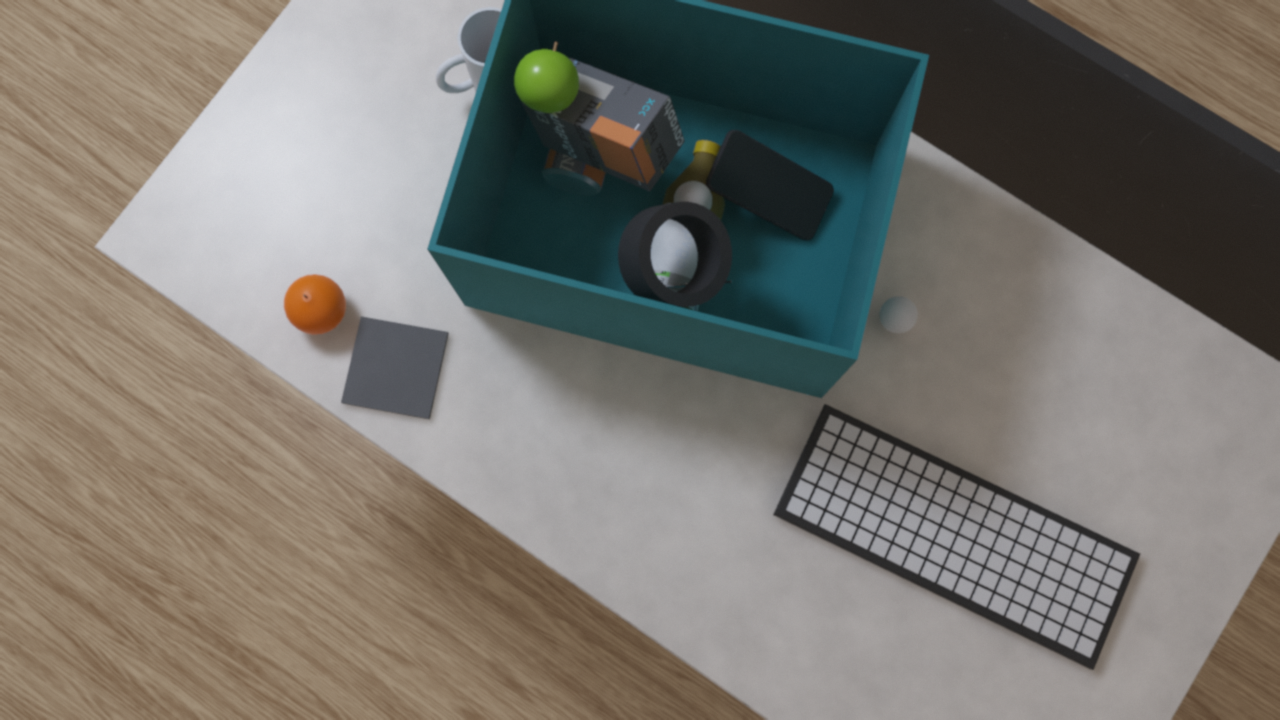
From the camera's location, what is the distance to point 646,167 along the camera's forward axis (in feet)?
3.754

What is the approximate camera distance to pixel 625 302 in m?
1.054

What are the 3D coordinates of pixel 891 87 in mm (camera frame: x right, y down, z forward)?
(250, -271, 1156)

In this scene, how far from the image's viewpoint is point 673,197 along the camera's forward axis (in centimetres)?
123.0

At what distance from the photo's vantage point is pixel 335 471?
1.995 m

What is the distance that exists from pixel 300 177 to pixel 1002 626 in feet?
2.947

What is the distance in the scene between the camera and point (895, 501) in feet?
3.975

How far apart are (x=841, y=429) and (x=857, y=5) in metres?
0.497

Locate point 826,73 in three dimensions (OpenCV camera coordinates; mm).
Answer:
(187, -287, 1164)

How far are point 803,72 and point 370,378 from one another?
556 millimetres

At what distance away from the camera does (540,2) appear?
1.177 meters

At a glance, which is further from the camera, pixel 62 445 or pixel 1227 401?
pixel 62 445

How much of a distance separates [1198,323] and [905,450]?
0.355 m

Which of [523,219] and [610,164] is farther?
[523,219]

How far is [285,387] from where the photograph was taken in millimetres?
2023

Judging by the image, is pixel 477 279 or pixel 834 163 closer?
pixel 477 279

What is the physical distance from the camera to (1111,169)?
51.95 inches
